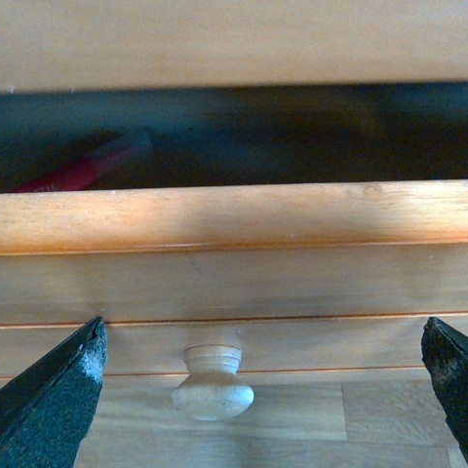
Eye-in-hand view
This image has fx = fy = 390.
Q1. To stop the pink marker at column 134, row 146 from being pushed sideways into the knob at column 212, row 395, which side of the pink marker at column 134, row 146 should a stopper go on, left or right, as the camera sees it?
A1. Right.

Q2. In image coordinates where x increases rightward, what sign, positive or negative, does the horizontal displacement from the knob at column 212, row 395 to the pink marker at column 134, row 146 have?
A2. Negative.

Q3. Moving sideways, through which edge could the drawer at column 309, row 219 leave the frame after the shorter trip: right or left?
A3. Right.

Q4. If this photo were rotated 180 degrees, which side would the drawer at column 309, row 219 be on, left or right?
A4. Left.

